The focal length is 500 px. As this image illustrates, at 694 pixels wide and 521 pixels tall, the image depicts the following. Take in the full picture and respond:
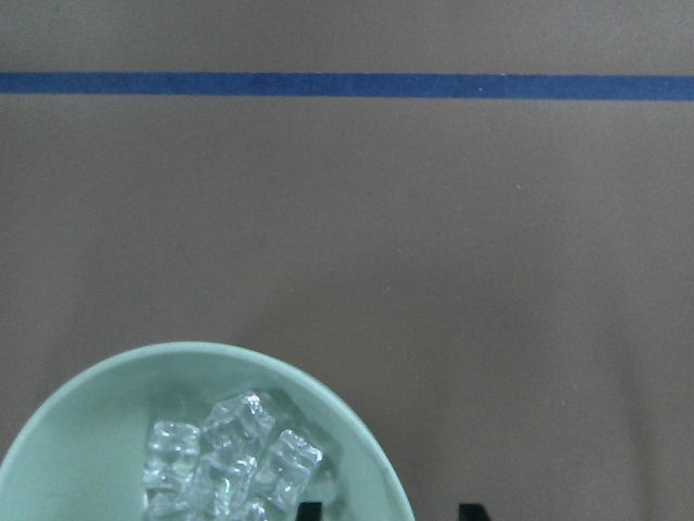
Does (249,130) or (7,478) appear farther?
(249,130)

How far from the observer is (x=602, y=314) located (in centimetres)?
18.7

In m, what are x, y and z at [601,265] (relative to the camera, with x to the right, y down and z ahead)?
(0.095, 0.002, 0.188)

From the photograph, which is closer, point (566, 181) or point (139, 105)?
point (566, 181)

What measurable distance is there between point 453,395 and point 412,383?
16 mm

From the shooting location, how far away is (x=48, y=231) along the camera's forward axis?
0.708ft

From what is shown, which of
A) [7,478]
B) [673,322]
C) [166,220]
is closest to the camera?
[7,478]

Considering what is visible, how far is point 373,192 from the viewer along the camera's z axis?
0.200m

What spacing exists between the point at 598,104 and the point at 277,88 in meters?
0.127

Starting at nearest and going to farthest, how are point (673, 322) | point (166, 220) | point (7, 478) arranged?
1. point (7, 478)
2. point (673, 322)
3. point (166, 220)

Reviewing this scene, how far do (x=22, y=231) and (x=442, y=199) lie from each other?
0.180 meters

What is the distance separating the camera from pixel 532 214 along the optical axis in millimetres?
193

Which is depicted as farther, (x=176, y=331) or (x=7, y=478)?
(x=176, y=331)

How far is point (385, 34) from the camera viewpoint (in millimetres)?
204

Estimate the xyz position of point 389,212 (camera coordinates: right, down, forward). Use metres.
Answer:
(0.016, -0.019, 0.199)

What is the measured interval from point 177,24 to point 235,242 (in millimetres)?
98

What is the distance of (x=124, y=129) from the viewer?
0.215 m

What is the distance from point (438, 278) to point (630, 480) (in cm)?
10.1

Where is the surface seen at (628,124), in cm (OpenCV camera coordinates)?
(10.7, -5.1, 19.1)

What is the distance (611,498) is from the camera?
0.182 m

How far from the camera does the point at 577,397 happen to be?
186 mm

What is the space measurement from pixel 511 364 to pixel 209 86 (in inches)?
6.54

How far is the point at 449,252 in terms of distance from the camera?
195mm
